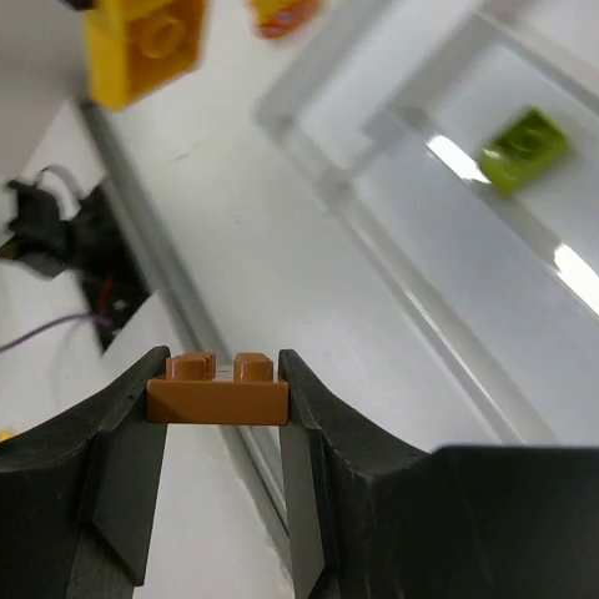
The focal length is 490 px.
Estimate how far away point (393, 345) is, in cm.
36.6
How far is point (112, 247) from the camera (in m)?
0.59
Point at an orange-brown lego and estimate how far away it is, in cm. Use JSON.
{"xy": [241, 393], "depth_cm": 11.0}
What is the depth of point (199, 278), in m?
0.52
